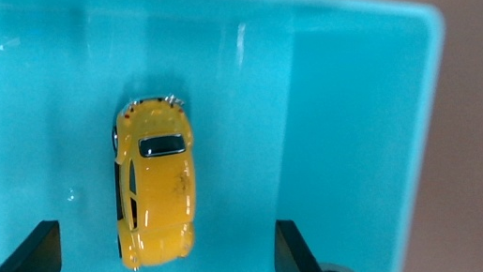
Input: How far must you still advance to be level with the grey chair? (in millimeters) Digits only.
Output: Not in the image
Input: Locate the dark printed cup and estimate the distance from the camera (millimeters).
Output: No dark printed cup in this image
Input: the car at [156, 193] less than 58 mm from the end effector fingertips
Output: Yes
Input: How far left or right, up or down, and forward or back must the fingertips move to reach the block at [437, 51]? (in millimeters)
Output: Not in this picture
